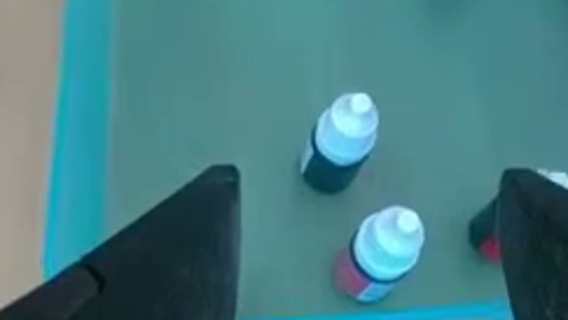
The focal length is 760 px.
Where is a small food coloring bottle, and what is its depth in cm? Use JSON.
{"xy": [375, 262], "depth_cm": 20.8}
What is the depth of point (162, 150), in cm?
24.8
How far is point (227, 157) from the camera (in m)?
0.251
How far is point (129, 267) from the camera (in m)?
0.072
